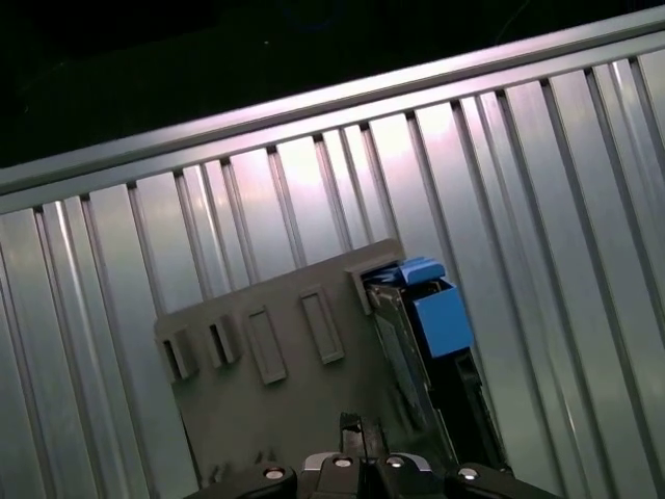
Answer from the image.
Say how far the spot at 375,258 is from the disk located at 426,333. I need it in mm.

156

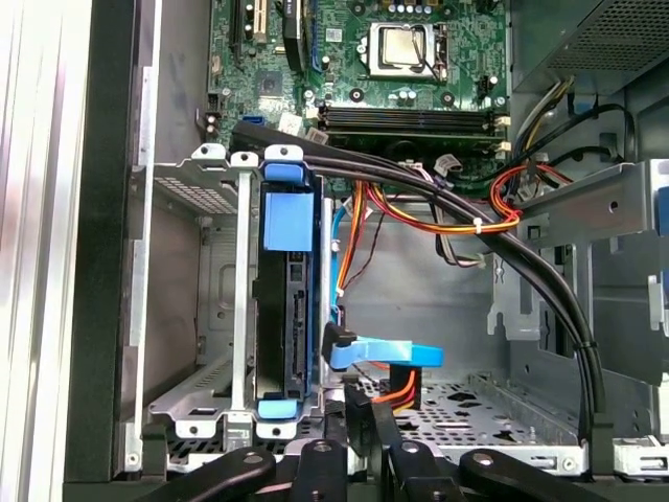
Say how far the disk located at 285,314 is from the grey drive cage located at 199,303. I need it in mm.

170

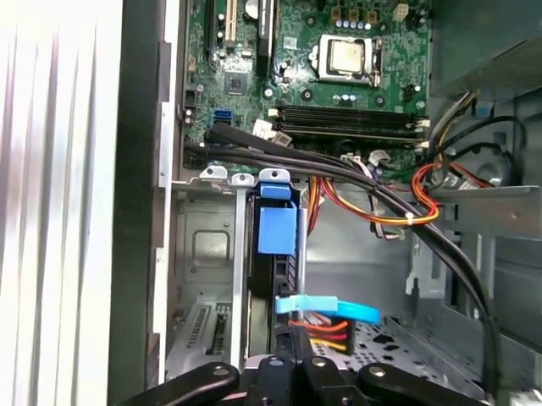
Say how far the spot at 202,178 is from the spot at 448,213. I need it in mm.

231

